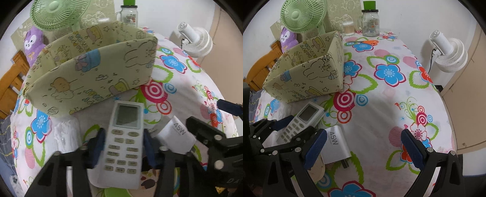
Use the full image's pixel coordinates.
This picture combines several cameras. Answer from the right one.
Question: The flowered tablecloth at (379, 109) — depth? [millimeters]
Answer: 179

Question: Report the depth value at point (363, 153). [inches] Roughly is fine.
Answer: 6

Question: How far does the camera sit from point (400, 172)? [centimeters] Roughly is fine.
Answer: 12

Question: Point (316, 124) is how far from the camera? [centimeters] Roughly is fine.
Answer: 16

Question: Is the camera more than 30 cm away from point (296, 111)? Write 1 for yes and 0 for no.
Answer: 0

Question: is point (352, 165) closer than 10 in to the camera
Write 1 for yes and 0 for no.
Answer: 1

